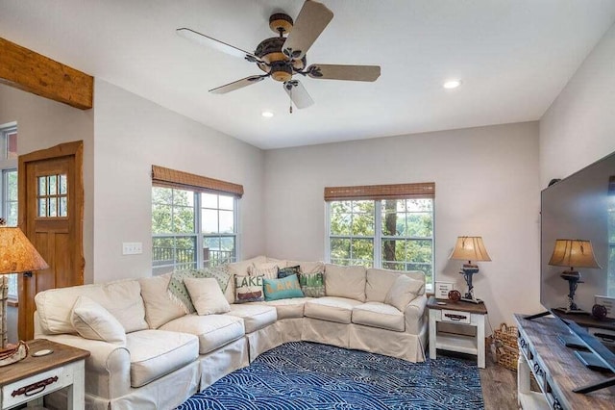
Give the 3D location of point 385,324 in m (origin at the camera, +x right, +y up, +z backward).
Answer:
(0.83, -1.27, -3.60)

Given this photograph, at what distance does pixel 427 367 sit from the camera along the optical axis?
3385mm

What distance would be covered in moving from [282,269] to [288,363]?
4.45ft

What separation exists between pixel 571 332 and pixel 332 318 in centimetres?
232

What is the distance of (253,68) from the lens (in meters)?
2.63

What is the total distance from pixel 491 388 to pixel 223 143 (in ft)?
13.1

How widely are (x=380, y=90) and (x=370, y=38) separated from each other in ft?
2.99

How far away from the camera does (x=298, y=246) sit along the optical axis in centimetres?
519

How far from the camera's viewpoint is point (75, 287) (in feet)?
8.74

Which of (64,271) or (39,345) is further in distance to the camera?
(64,271)

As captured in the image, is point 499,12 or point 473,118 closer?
point 499,12

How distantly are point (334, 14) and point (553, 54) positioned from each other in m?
1.64

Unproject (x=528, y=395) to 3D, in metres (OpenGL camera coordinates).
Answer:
(1.59, -1.37, -2.44)

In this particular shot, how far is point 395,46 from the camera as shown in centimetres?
230

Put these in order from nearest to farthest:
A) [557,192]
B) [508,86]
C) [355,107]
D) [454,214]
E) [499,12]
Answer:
[499,12]
[557,192]
[508,86]
[355,107]
[454,214]

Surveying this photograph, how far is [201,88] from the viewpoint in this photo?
304 centimetres

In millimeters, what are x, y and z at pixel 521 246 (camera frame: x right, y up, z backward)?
(2478, -484, -3922)

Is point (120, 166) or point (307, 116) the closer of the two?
point (120, 166)

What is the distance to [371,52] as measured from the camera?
93.5 inches

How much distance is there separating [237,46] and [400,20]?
1074 mm

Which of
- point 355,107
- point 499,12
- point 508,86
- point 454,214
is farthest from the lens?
point 454,214

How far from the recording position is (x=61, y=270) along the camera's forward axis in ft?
10.1

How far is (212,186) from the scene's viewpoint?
427cm
